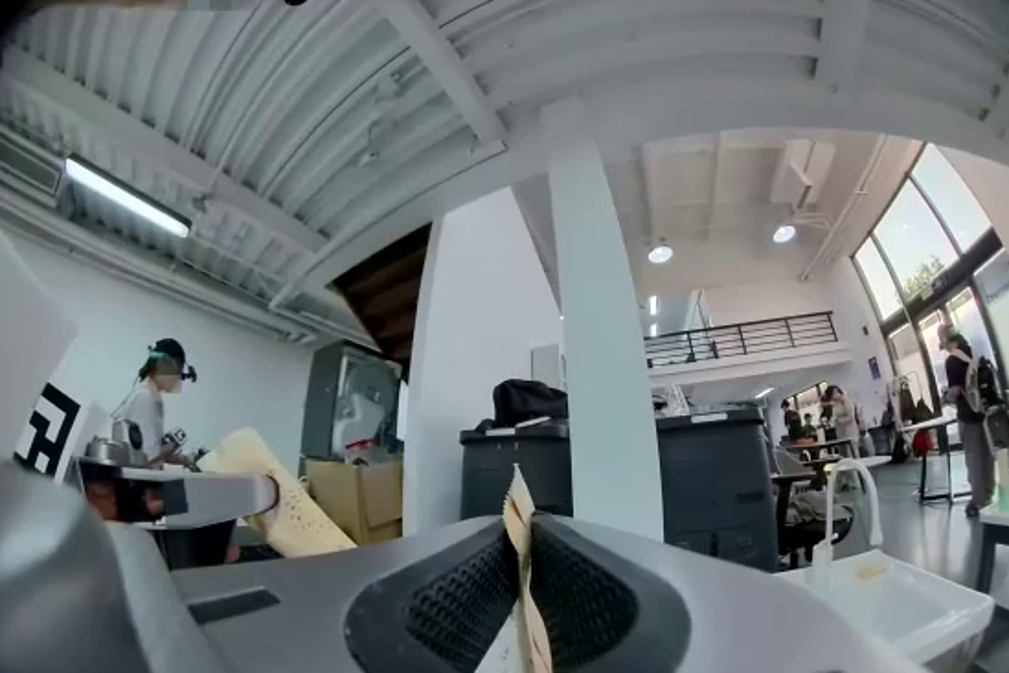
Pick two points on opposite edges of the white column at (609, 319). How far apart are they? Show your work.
Physical span ~ 19.9 cm
Opposite edges: (564, 323), (639, 317)
Span in the image = sqrt((639 - 564)**2 + (323 - 317)**2) = 75 px
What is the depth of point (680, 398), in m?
0.942
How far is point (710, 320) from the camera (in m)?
5.596
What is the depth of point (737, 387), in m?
5.344
